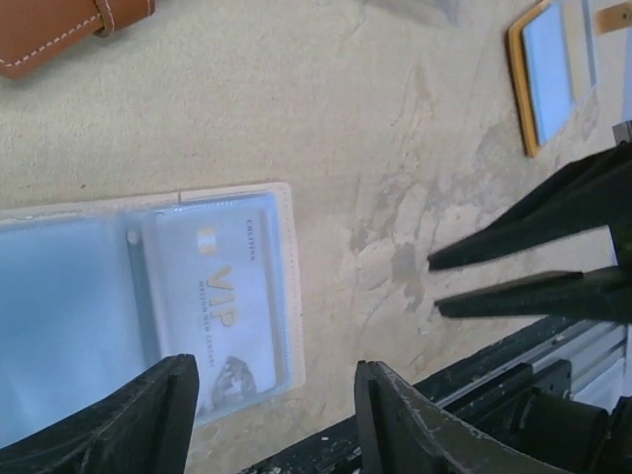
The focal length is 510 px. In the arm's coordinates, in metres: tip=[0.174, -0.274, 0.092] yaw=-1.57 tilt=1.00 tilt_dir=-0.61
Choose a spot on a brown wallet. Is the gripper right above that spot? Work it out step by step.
Brown wallet: pixel (8, 34)
Spot straight below the gripper: (151, 333)
Error right in the picture ≈ -0.053 m
Error up in the picture ≈ 0.097 m
Picture right, in the arm's axes = (cos(yaw), sin(yaw)) = (cos(-1.57), sin(-1.57)) = (0.001, -1.000)
Picture up, in the arm's axes = (-sin(yaw), cos(yaw)) = (1.000, 0.001)
Move = error right × picture right + error up × picture up = -0.053 × (0.001, -1.000) + 0.097 × (1.000, 0.001) = (0.097, 0.053) m
Target = tip + move = (0.174, -0.274) + (0.097, 0.053) = (0.271, -0.221) m
Length of the move = √(0.097² + 0.053²) = 0.111 m
Lined up (within 0.02 m)? 0.111 ≥ 0.02, so no
